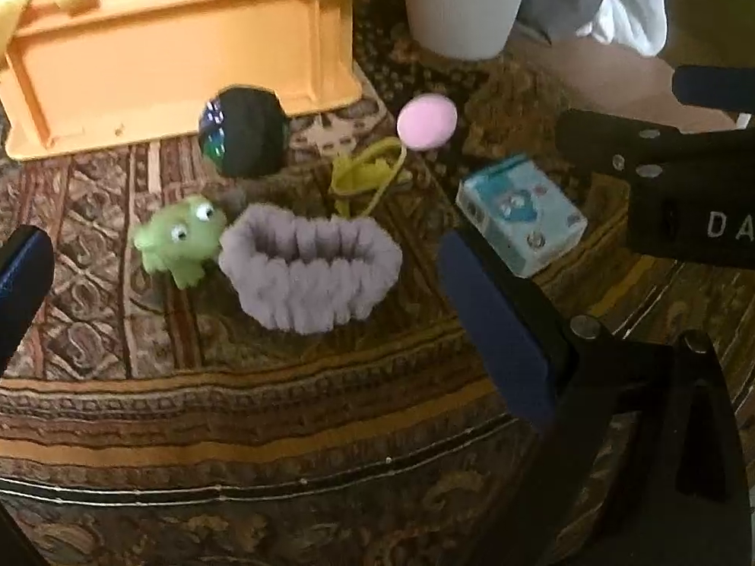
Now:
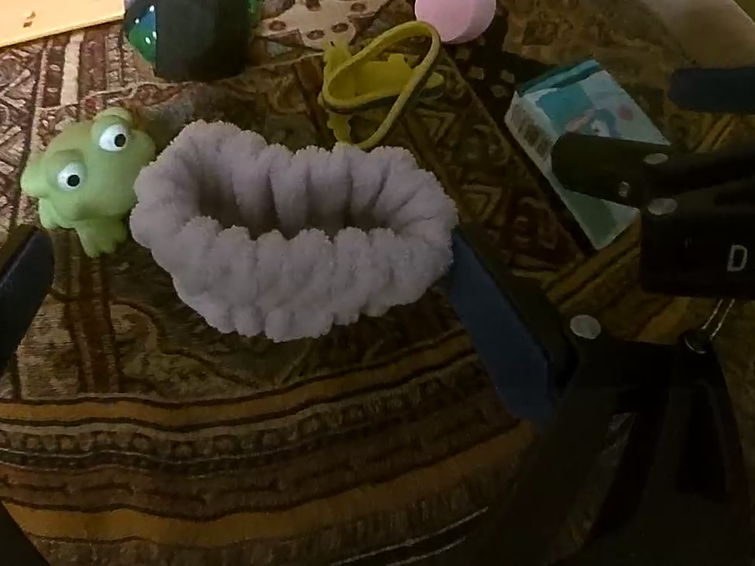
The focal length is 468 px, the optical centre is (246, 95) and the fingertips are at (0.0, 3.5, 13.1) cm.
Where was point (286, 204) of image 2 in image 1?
[305, 247]
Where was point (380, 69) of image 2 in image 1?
[369, 170]
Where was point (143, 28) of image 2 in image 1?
[214, 143]
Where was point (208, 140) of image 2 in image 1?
[262, 213]
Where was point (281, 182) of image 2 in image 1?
[302, 236]
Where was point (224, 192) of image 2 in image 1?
[269, 243]
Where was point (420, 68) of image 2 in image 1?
[393, 170]
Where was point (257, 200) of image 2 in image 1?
[288, 246]
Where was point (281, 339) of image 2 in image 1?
[304, 332]
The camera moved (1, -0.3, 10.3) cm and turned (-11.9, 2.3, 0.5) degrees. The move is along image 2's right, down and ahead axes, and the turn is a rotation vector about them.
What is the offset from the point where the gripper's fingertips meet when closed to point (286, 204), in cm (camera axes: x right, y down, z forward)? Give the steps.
Same point in image 1: (305, 247)
Lens distortion: too large to triangulate
Depth: about 11.8 cm
Right of the camera = (x - centre x) * depth / focal length = (286 - 246) * 11.8 / 468 = 1.0 cm
Down from the camera = (y - centre y) * depth / focal length = (204 - 95) * 11.8 / 468 = 2.7 cm
From the fingertips = (right, down, depth) - fingertips = (1.0, 2.7, 11.8) - (0.0, 3.5, 13.1) = (1.0, -0.8, -1.3) cm
Would closing now pinch that exact spot? yes
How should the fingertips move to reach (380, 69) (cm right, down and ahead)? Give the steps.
Same point in image 1: (369, 170)
Lens distortion: small
Without the rotation = (369, 170) rotated by (11.9, -2.3, -0.5) degrees = (348, 71)
Shift in x = 348 - 380 = -32 px
Pixels from centre = 348 - 246 = 102 px
Depth = (focal length * move right - pixels from centre * move ahead) / shift = (468 * 1 - 102 * 10.3) / (-32) = (468 - 1050.6) / (-32) = -582.6 / (-32) = 18.2 cm
Right of the camera: about 5.4 cm
Down from the camera: about -1.0 cm
From the fingertips = (right, down, depth) - fingertips = (5.4, -1.0, 18.2) - (0.0, 3.5, 13.1) = (5.4, -4.5, 5.1) cm
Would closing now pinch that exact spot? no
